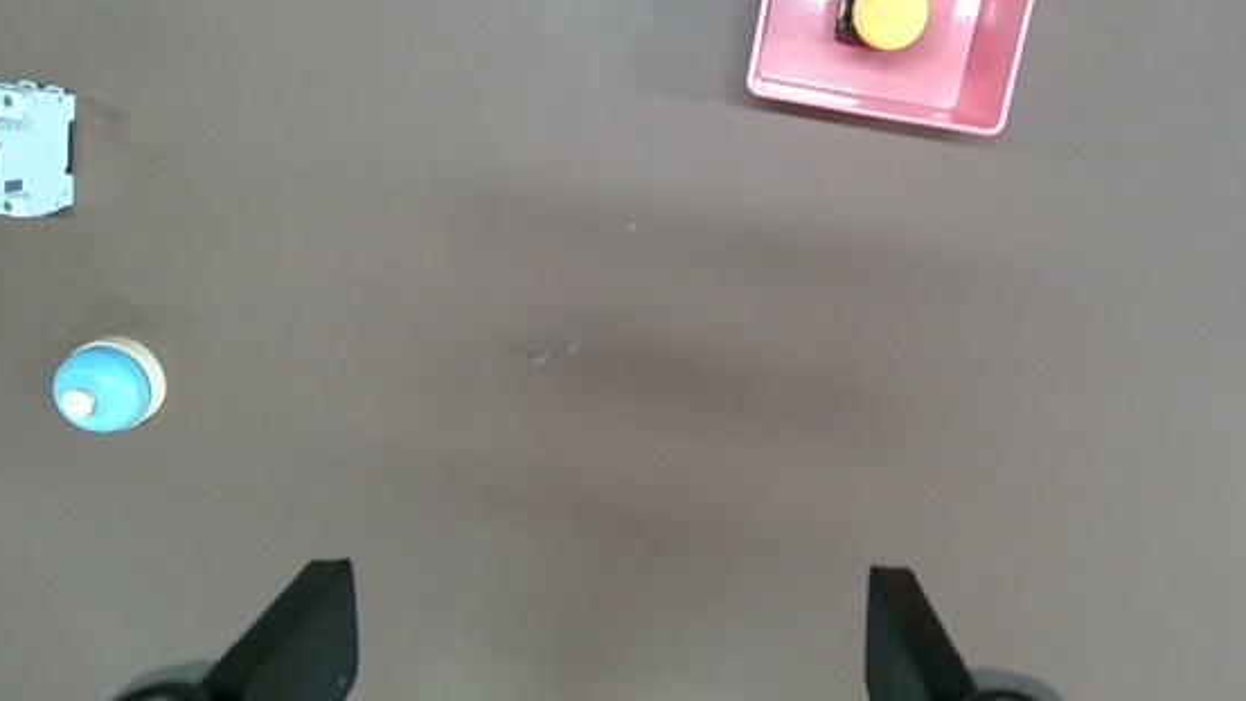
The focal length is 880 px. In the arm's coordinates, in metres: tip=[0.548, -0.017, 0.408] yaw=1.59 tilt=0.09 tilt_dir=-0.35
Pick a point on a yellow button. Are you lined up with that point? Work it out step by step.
Yellow button: at (888, 10)
Where the gripper would land: (675, 235)
Error right in the image ≈ 0.114 m
Error up in the image ≈ 0.131 m
Image right, in the arm's axes = (cos(yaw), sin(yaw)) = (cos(1.59), sin(1.59)) = (-0.019, 1.000)
Image up, in the arm's axes = (-sin(yaw), cos(yaw)) = (-1.000, -0.019)
Move = error right · image right + error up · image up = 0.114 · (-0.019, 1.000) + 0.131 · (-1.000, -0.019) = (-0.133, 0.112) m
Target = tip + move = (0.548, -0.017) + (-0.133, 0.112) = (0.415, 0.095) m
Length of the move = √((-0.133)² + 0.112²) = 0.174 m
Lined up (within 0.02 m)? 0.174 ≥ 0.02, so no
